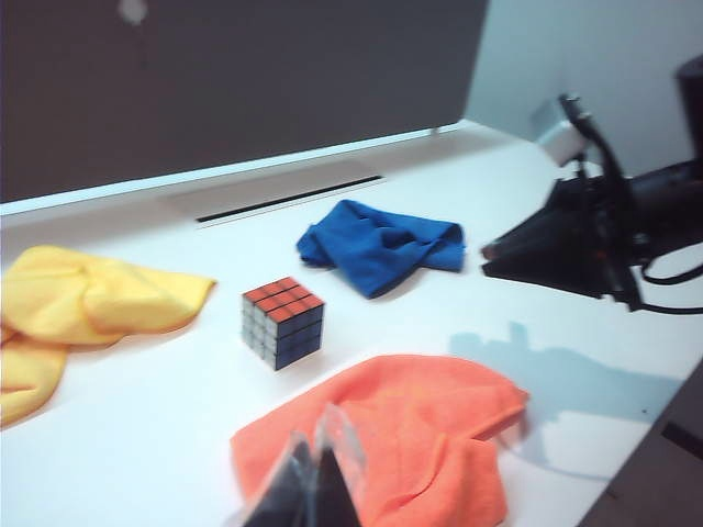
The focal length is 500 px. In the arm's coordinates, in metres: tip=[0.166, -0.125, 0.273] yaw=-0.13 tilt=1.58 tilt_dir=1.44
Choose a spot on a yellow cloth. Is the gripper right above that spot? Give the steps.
Yellow cloth: pixel (78, 313)
Spot straight below the gripper: below the picture
Gap right in the picture: about -0.236 m
Gap up in the picture: about 0.306 m
Picture right, in the arm's axes = (cos(yaw), sin(yaw)) = (cos(-0.13), sin(-0.13)) = (0.992, -0.130)
Picture up, in the arm's axes = (-sin(yaw), cos(yaw)) = (0.130, 0.992)
Move = gap right * picture right + gap up * picture up = -0.236 * (0.992, -0.130) + 0.306 * (0.130, 0.992) = (-0.194, 0.334) m
Target = tip + move = (0.166, -0.125) + (-0.194, 0.334) = (-0.028, 0.209) m
Distance to move = sqrt((-0.194)^2 + 0.334^2) = 0.386 m
Lined up (within 0.02 m)? 0.386 >= 0.02, so no
